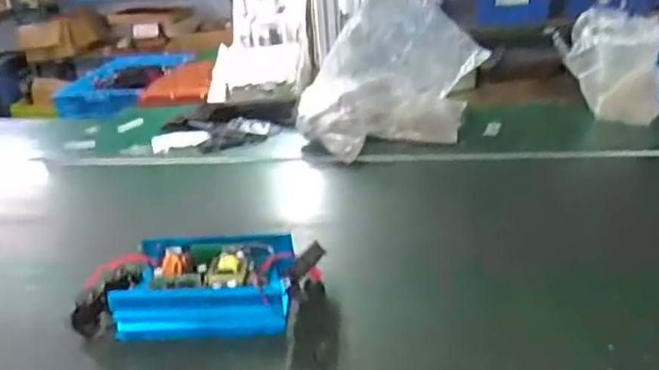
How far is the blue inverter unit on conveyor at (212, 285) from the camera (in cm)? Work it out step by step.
Edge pixels: (74, 303), (324, 292)
True span ≈ 33.9 cm
Span in the image = √((324 − 74)² + (303 − 292)²) = 250 px
Focal length ≈ 600 px
Distance = focal length × true span ÷ span in the image = 600 × 33.9 ÷ 250 = 81.4 cm
